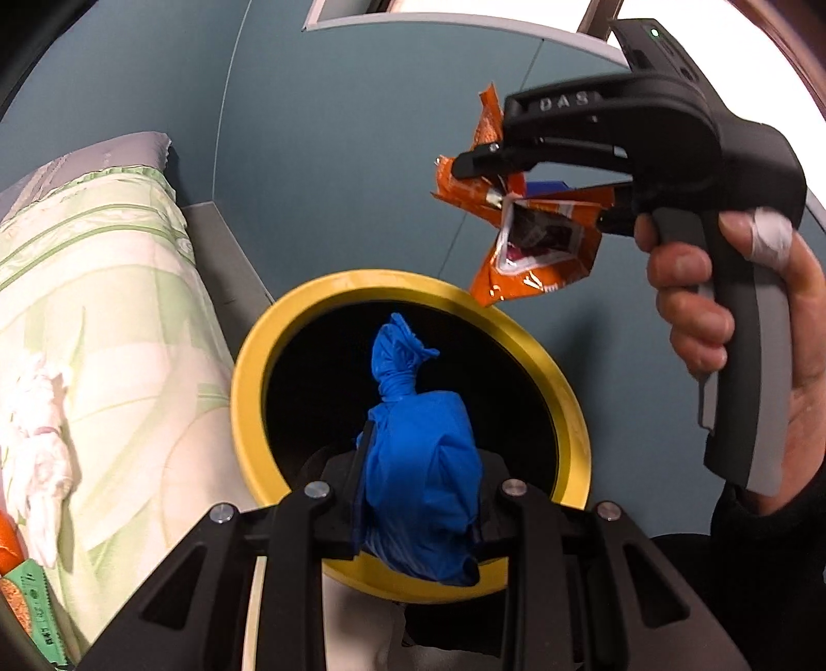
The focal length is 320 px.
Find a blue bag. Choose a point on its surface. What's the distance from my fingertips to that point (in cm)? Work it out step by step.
Where the fingertips would meet: pixel (412, 433), depth ≈ 13.1 cm
Blue bag: pixel (421, 465), depth ≈ 8.4 cm
Forward = object depth - fingertip depth = 8.4 - 13.1 = -4.7 cm
Right of the fingertips ≈ 0.3 cm
Down from the fingertips ≈ -0.3 cm
Total distance = √(forward² + right² + down²) = √((-4.7)² + 0.3² + (-0.3)²) = 4.7 cm
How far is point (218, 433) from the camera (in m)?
0.180
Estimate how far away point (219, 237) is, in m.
1.133
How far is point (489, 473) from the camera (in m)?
0.088
